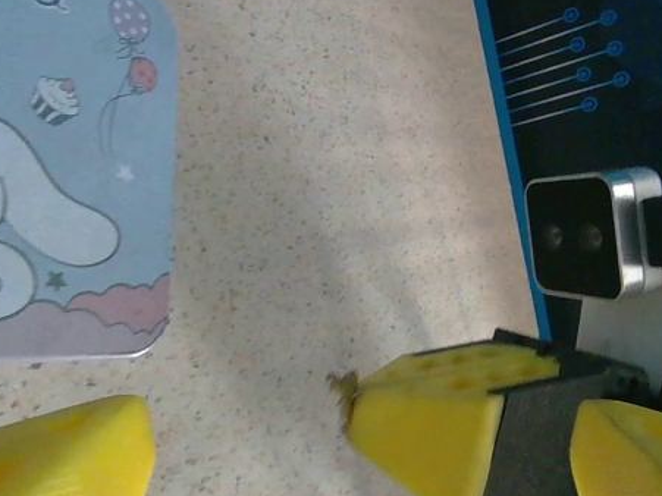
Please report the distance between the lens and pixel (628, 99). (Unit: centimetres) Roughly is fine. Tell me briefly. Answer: Estimated at 63 centimetres.
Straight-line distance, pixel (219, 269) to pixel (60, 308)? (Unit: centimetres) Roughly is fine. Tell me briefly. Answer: Estimated: 14 centimetres.
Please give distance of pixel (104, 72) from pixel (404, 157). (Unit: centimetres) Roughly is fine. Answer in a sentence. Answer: I'd say 32 centimetres.
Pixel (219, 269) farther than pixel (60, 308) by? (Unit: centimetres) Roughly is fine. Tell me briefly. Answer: 14 centimetres behind.
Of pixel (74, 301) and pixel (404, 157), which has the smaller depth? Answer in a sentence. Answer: Pretty sure it's pixel (74, 301).
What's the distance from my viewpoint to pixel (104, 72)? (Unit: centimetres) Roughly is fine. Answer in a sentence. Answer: It's 19 centimetres away.
